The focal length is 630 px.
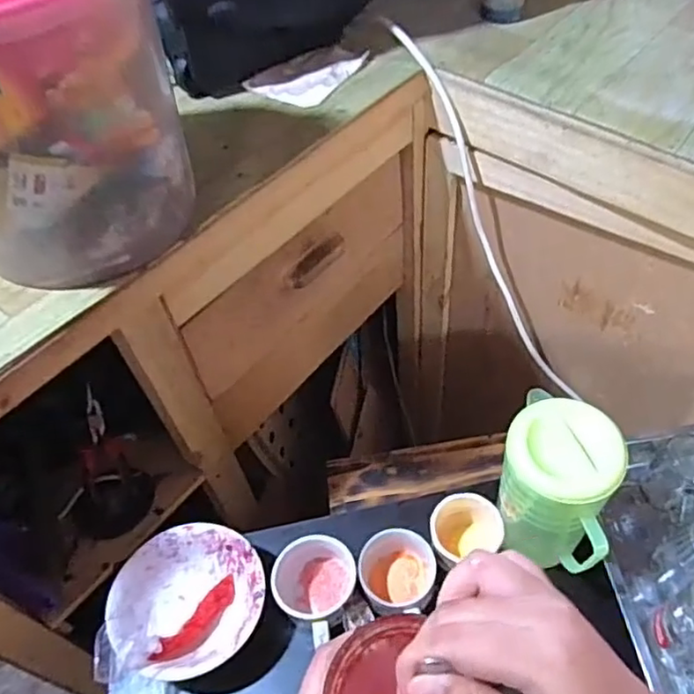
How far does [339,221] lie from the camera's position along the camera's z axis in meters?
0.82

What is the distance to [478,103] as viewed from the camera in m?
0.77

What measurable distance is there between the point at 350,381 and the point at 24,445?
0.47 m

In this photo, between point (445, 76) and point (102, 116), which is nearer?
point (102, 116)

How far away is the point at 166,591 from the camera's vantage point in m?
0.69

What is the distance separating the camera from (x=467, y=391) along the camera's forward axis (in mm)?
1187

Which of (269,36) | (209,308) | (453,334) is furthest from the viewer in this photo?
(453,334)

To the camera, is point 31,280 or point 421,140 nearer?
point 31,280

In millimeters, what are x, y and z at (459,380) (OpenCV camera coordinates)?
(218, 65, 1182)

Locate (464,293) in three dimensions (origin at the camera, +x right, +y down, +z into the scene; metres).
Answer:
(0.194, -0.085, 1.011)

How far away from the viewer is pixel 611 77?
74.8cm

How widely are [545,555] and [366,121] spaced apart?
0.53 metres

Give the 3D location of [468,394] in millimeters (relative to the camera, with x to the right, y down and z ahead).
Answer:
(239, 95, 1190)

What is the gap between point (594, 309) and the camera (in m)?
0.87

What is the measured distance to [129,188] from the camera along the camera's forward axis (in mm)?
555

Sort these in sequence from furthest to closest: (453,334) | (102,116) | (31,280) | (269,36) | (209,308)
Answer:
1. (453,334)
2. (269,36)
3. (209,308)
4. (31,280)
5. (102,116)

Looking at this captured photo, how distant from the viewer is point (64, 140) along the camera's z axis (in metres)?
0.50

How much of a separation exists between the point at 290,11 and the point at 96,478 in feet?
1.95

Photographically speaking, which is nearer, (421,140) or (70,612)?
(70,612)

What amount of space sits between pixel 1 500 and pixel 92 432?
11.8 cm

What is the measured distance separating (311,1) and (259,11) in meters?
0.06

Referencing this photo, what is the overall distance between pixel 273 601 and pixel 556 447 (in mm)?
321

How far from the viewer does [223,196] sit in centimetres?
66.4
